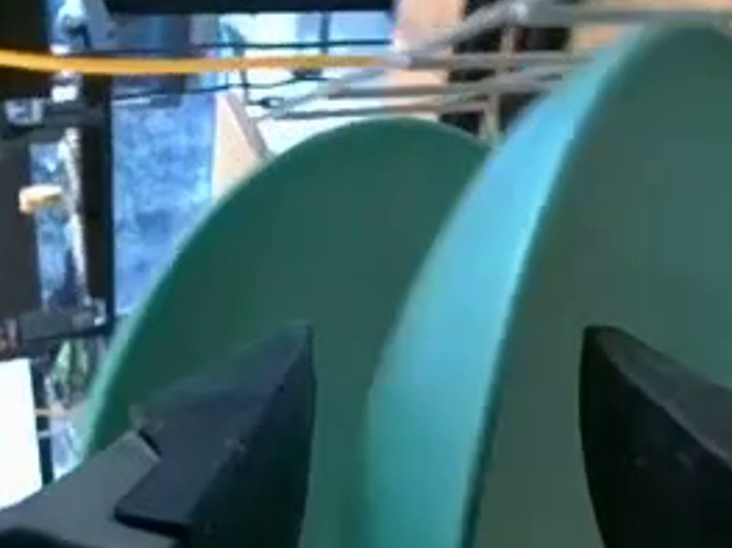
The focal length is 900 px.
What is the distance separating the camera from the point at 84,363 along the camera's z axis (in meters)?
2.342

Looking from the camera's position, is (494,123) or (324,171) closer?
(324,171)

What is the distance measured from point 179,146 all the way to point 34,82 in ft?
8.318

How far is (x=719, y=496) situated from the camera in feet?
0.238

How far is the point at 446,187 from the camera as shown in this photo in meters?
0.273

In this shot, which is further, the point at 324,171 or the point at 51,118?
the point at 51,118

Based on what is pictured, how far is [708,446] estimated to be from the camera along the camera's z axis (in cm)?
7.5

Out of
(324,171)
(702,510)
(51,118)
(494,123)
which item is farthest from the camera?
(51,118)

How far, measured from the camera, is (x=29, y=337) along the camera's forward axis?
203.0cm

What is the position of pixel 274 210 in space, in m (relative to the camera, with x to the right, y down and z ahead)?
(-0.024, -0.017, 0.235)

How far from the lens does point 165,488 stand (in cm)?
6.8

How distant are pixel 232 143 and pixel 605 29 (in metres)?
0.738

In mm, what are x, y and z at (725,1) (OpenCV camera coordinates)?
(145, -111, 359)

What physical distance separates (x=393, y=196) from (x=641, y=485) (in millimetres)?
178

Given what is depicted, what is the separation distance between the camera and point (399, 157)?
0.856 feet

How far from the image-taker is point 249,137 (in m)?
1.030

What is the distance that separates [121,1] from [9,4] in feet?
3.860

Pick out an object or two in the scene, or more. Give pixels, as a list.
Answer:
- plate (635, 321)
